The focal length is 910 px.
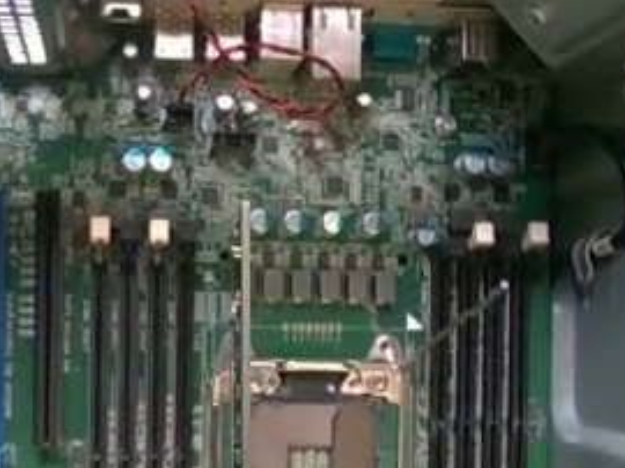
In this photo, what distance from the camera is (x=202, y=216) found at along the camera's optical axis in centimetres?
33.2

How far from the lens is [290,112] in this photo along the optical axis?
13.46 inches

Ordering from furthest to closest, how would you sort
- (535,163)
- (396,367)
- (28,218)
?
(535,163)
(396,367)
(28,218)

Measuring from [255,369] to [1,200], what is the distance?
108 mm

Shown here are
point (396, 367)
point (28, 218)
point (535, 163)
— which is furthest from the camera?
point (535, 163)

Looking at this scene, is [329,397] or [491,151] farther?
[491,151]

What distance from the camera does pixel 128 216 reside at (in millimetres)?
326

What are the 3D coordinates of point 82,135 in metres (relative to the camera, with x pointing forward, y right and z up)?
(0.326, -0.083, 0.035)

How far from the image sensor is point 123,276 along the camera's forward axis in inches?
12.64

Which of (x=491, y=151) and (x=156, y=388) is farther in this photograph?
(x=491, y=151)

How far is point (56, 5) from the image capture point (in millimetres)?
262

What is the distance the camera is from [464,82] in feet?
1.177

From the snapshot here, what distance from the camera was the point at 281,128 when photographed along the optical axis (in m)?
0.342

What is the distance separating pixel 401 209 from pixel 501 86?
60mm

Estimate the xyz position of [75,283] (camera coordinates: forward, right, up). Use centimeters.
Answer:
(31.9, -8.5, -1.8)

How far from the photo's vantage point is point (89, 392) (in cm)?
31.5

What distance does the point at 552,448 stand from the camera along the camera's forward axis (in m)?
0.350

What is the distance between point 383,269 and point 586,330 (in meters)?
0.075

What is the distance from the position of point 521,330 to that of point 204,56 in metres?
0.153

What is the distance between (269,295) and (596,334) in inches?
4.52

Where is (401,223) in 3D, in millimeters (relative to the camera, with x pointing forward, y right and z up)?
(348, 32, 3)

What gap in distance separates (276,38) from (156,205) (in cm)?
7.1
